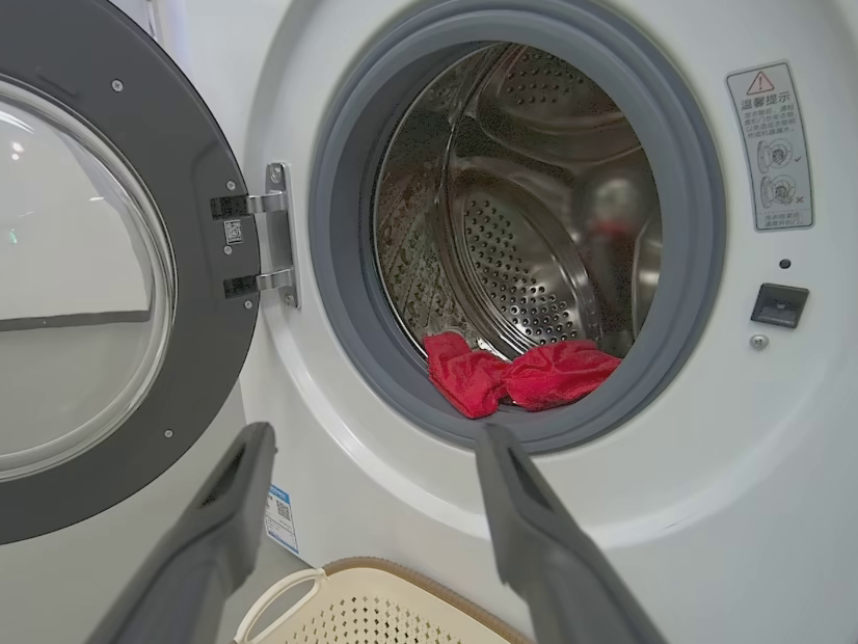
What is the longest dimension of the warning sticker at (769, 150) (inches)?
About 3.1 inches.

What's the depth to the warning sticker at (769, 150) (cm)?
About 23.7 centimeters.

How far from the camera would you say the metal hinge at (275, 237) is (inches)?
About 19.3 inches.

